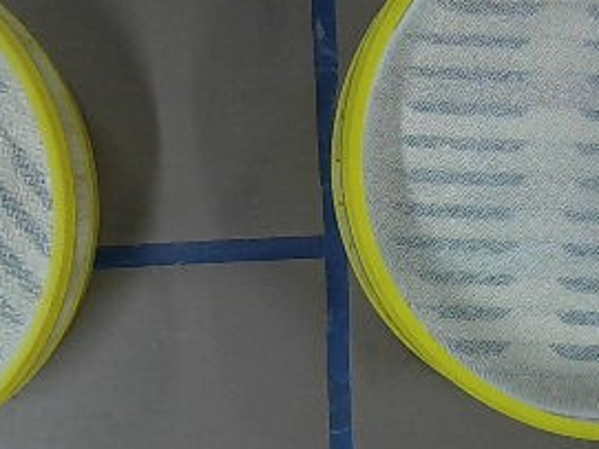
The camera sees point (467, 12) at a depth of 42.8 centimetres.
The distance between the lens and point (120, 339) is 45.7 centimetres.
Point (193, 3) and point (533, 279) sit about 18.8 centimetres from each other.
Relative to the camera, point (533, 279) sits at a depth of 44.2 centimetres.
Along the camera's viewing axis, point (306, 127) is 45.8 centimetres out.
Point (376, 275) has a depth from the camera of 40.5 centimetres.
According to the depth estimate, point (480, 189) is 43.8 centimetres from the camera.
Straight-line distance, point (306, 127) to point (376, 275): 8.7 centimetres.
